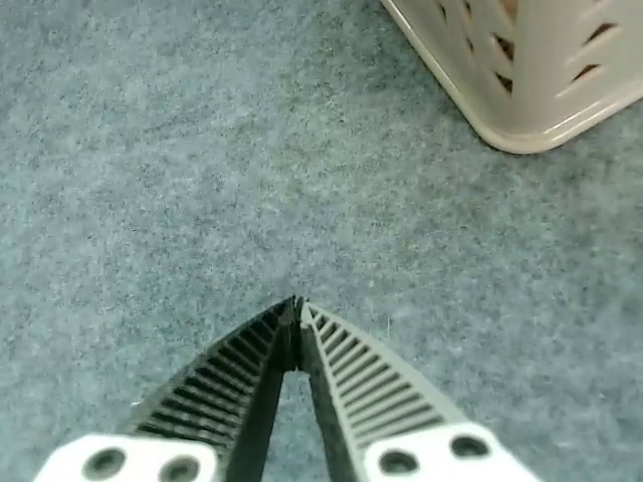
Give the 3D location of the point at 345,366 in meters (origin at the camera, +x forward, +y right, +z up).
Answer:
(0.101, 0.005, -0.028)

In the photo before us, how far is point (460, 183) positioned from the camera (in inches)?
6.14

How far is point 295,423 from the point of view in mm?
152

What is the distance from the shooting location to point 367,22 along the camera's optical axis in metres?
0.187

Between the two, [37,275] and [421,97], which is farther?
[37,275]

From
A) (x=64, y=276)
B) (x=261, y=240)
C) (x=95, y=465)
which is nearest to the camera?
(x=95, y=465)

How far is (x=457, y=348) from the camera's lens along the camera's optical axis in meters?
0.142

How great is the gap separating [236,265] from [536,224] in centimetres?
10.7

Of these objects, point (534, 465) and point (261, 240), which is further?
point (261, 240)

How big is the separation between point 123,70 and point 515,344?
0.711 ft

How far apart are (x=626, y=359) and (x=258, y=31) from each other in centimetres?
18.8

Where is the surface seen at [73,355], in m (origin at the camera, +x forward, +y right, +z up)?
(0.192, -0.104, -0.048)

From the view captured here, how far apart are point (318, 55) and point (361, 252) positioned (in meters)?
0.088

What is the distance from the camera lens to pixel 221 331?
172 mm

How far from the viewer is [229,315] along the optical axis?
172 mm

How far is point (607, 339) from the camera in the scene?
12.9 centimetres

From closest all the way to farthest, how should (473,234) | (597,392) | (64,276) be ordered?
(597,392) → (473,234) → (64,276)

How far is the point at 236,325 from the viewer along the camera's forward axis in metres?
0.170

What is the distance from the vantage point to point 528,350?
5.31 inches

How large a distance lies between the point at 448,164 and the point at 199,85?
120 millimetres

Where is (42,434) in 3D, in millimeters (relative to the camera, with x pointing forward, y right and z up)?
(186, -114, -79)

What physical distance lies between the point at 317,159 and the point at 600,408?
12.2cm

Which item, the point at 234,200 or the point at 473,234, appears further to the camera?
the point at 234,200
